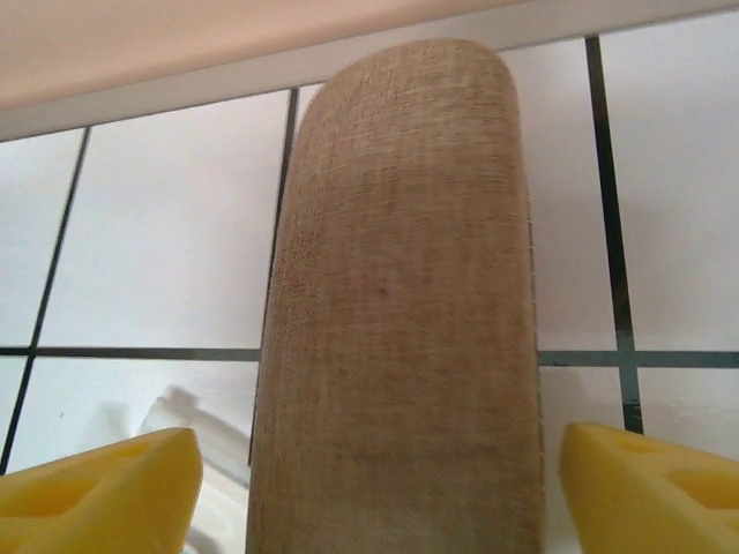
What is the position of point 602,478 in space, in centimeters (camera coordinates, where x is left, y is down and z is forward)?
(-3.9, 3.3, 7.7)

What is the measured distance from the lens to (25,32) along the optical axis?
0.198m

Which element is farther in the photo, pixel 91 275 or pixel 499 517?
pixel 91 275

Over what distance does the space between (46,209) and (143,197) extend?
2.02 inches

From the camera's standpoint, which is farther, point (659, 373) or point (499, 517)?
point (659, 373)

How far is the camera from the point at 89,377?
0.159m

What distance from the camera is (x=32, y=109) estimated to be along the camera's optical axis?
219 millimetres

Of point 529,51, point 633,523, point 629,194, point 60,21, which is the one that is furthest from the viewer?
point 60,21

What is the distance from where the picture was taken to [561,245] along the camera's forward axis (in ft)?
0.403

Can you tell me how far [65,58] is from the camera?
20.8 cm

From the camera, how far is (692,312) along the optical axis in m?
0.109

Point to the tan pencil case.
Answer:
(398,312)

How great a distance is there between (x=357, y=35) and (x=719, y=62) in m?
0.113

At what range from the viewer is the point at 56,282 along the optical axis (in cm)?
17.7

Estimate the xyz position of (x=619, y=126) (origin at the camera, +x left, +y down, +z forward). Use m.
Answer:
(-0.070, -0.044, 0.127)

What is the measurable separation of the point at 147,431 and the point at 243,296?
0.053 m

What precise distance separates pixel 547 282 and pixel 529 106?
0.182 ft

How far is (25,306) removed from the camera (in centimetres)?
17.9
